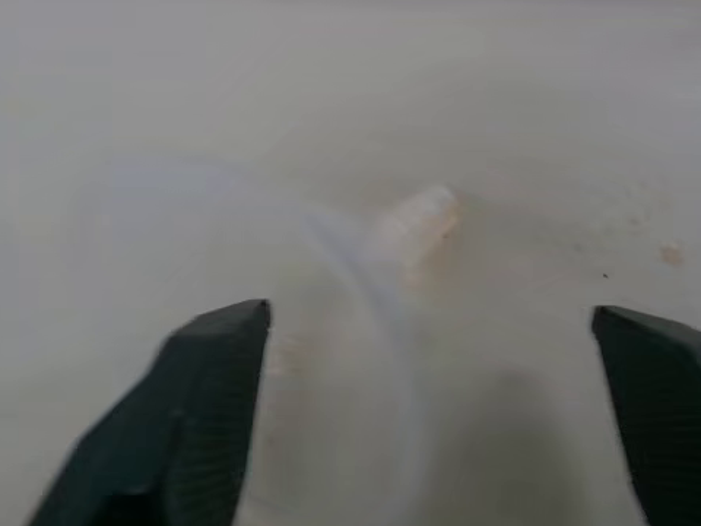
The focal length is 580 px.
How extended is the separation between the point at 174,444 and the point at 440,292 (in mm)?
75

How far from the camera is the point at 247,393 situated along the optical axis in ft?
0.283

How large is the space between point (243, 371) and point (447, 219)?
7.3 centimetres

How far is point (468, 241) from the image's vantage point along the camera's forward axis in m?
0.138

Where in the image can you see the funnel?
(349, 373)

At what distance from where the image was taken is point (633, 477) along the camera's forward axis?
0.081 m

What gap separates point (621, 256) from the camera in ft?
0.443

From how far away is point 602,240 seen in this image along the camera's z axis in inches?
5.47

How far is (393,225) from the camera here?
0.139 metres

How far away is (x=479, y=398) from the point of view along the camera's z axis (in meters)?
0.102

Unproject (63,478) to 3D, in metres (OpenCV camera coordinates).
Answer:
(-0.031, 0.023, 0.063)

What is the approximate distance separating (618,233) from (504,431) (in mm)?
71

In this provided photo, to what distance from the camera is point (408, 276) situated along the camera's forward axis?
129 millimetres

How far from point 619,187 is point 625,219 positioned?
0.48 inches

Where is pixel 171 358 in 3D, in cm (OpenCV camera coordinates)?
(-2.2, 1.2, 7.4)
